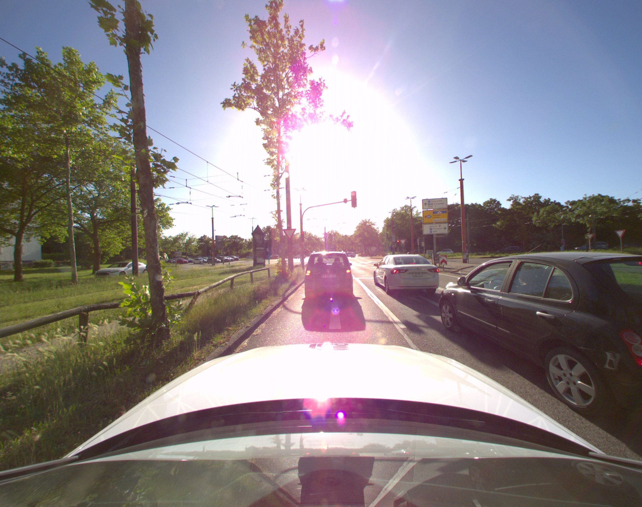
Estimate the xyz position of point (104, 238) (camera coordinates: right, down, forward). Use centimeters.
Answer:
(-2924, -174, 3173)

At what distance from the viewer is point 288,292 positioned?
871cm

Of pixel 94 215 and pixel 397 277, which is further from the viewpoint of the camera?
pixel 94 215

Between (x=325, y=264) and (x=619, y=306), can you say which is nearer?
(x=619, y=306)

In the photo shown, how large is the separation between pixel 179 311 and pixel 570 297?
5.06 metres

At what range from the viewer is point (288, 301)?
7.83 meters

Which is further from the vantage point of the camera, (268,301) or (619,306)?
(268,301)

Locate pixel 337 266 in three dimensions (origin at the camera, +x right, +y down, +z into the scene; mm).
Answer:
(399, 499, 8136)

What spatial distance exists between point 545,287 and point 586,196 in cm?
4320

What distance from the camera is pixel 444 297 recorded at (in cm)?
507

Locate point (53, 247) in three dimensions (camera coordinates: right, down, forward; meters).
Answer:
(-61.07, -0.91, 54.01)

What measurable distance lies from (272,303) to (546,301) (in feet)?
19.1

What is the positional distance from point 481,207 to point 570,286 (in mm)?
76841

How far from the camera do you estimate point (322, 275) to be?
8.18 m

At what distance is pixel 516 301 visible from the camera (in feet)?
9.86

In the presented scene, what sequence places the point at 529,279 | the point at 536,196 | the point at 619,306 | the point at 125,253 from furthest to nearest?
the point at 536,196, the point at 125,253, the point at 529,279, the point at 619,306

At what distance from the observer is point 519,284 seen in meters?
3.46

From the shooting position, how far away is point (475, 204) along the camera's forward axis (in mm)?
63484

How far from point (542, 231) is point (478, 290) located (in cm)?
7412

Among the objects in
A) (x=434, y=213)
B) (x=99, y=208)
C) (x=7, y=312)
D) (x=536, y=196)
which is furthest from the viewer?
(x=536, y=196)

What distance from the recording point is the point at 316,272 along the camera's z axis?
26.6 feet

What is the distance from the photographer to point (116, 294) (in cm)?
917

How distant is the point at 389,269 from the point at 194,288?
6238 millimetres
